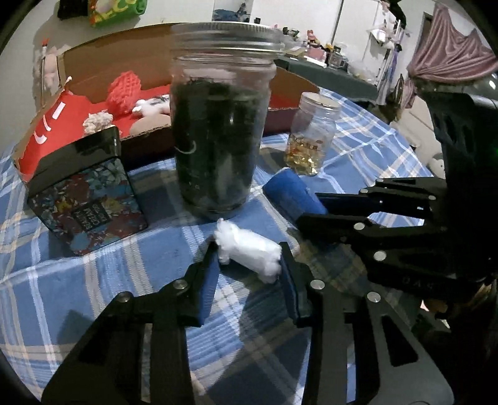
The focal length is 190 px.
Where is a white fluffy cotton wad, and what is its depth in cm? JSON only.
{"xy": [244, 246], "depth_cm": 10.5}
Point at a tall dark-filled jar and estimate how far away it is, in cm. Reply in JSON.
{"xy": [223, 69], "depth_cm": 6.6}
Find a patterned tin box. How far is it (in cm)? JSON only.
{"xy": [99, 217], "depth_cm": 9.2}
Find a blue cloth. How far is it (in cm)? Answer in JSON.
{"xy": [248, 354], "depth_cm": 8.2}
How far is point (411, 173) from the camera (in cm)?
25.2
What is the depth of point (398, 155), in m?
0.274
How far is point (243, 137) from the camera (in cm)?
9.6
